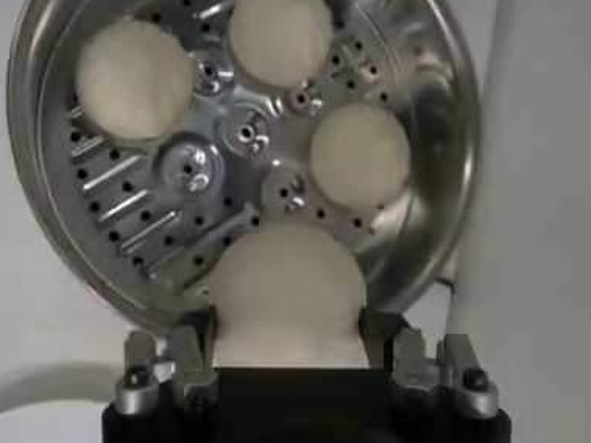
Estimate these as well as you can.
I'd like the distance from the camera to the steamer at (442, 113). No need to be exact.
0.37 m from the camera.
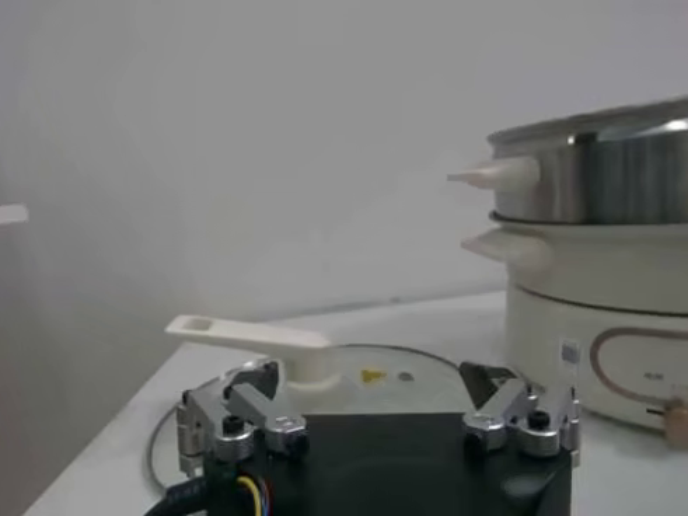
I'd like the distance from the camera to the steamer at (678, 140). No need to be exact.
0.26 m from the camera.
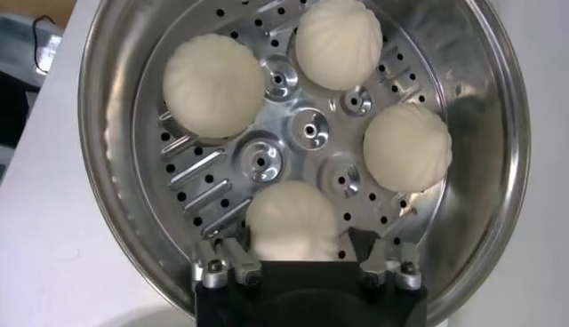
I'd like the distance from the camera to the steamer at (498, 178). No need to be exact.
0.22 m from the camera.
